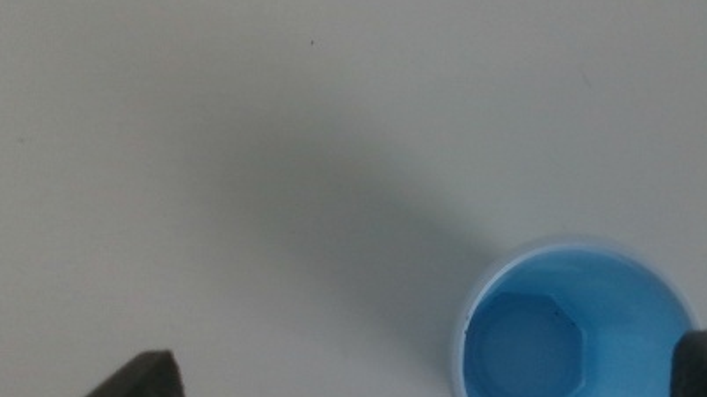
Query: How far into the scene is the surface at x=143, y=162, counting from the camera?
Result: 301 millimetres
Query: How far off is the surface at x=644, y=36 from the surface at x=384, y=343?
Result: 161 millimetres
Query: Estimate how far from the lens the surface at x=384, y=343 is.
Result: 290 millimetres
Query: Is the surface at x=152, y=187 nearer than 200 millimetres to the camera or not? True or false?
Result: false
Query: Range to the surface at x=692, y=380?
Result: 107 millimetres
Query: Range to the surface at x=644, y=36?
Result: 316 millimetres
